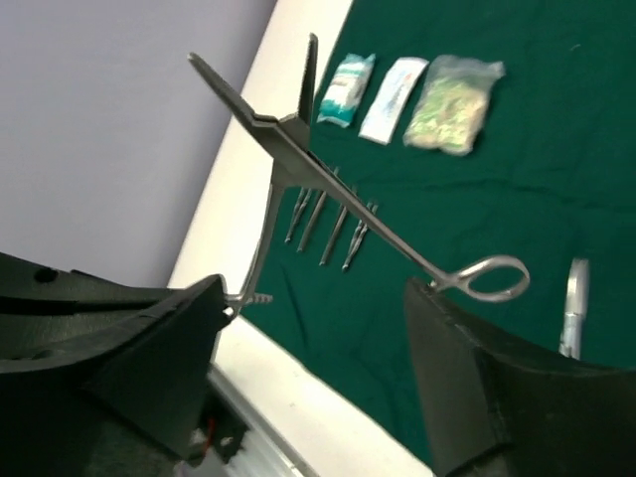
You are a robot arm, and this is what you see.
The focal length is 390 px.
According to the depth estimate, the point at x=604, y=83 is 360 mm from the camera.
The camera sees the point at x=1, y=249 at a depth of 624 mm.
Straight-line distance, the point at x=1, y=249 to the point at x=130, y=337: 721 mm.
